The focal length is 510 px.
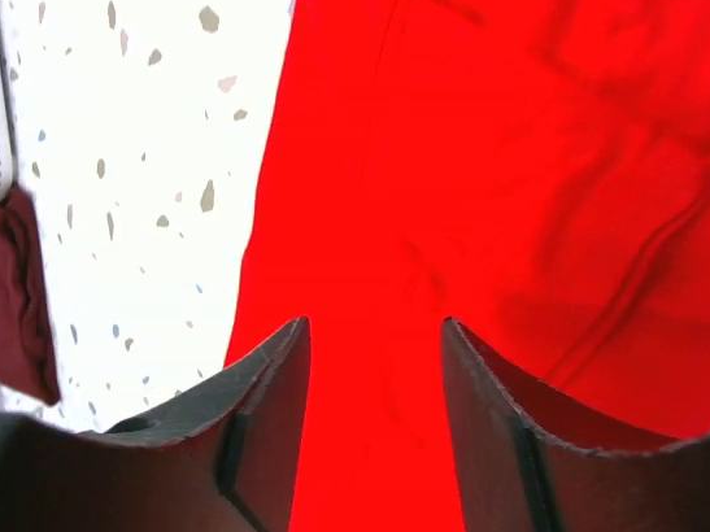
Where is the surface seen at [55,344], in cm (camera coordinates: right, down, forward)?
(-30.7, 8.0, 53.2)

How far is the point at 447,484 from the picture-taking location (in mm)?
228

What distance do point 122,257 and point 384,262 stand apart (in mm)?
263

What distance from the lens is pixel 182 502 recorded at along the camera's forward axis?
0.06 metres

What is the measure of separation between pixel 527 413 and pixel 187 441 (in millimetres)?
50

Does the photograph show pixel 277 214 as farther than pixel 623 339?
Yes

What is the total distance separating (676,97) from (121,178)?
0.36 meters

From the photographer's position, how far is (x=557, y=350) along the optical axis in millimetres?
184

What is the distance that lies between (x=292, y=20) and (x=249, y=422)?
208 millimetres

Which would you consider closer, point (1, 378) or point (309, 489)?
point (309, 489)

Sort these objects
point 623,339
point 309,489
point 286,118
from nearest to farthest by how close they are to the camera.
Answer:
point 623,339 → point 286,118 → point 309,489

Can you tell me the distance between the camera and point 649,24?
0.15m

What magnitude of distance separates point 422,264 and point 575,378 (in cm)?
7.5

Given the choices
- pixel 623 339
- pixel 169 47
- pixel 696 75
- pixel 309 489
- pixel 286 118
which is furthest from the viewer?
pixel 169 47

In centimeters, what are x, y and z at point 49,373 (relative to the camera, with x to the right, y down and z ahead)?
(-31.6, 11.1, 53.8)

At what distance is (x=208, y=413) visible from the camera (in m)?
0.08

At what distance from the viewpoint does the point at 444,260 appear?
210 mm

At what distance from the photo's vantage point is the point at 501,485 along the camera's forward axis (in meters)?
0.07

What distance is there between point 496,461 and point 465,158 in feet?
0.45

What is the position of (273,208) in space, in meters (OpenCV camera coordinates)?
(-0.043, -0.031, 0.274)

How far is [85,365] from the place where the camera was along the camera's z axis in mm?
492

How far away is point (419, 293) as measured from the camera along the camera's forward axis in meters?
0.22

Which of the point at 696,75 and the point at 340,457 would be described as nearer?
the point at 696,75
